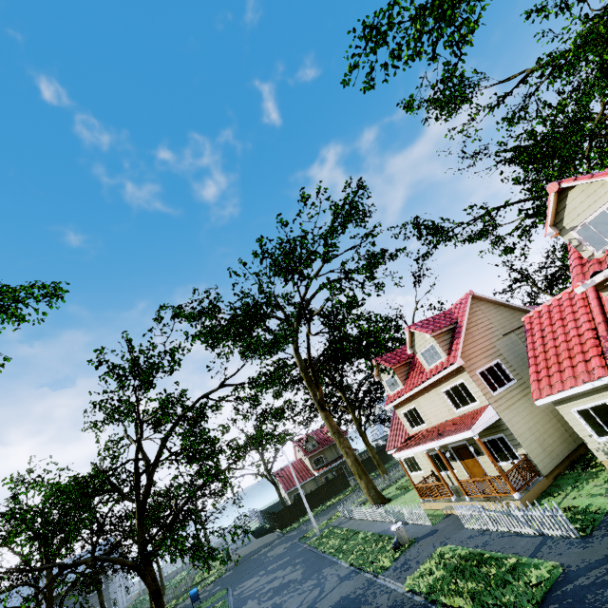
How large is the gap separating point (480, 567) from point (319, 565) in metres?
13.4

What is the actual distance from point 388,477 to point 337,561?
46.4ft

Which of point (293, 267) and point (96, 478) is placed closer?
point (96, 478)

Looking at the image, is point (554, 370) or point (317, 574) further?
point (317, 574)

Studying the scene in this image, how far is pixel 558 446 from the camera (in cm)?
1466

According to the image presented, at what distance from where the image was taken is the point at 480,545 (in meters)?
12.2

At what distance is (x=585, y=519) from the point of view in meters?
10.3

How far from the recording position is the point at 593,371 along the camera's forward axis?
1155cm

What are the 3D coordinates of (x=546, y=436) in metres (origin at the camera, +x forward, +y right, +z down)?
(14.84, 11.85, 6.47)

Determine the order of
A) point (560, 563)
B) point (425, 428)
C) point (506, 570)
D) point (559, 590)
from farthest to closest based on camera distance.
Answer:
point (425, 428), point (506, 570), point (560, 563), point (559, 590)

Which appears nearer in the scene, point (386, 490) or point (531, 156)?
point (531, 156)

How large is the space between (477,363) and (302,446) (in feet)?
142

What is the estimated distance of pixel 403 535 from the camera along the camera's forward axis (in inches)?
620

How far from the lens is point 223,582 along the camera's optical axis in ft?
97.8

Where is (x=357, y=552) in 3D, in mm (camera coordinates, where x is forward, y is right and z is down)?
(18484, 3264, 15105)

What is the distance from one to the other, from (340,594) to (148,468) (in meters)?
11.1

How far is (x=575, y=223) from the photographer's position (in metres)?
10.3

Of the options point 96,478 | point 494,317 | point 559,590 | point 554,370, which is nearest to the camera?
point 559,590

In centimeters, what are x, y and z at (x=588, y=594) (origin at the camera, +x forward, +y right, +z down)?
(763, 714, 728)

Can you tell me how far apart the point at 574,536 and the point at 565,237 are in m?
9.84

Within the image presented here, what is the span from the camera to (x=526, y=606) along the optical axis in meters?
8.20

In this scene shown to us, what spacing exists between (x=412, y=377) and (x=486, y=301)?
6.70 m

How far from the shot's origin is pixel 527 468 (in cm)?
1431
